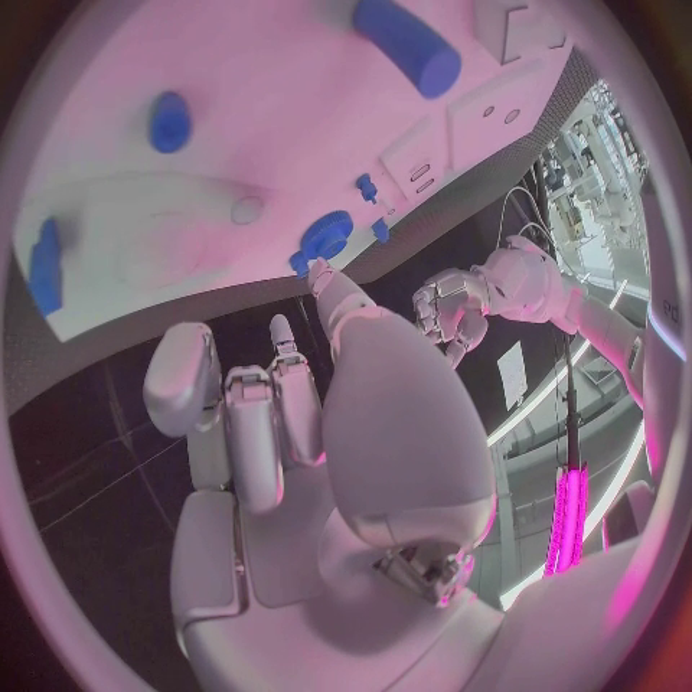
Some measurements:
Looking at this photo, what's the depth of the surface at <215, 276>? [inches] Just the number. 6.0
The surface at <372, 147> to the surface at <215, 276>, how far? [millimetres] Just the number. 157
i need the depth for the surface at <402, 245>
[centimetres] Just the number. 45.5
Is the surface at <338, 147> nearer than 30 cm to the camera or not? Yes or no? yes
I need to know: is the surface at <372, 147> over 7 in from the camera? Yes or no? no
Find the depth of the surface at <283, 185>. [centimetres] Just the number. 10.8
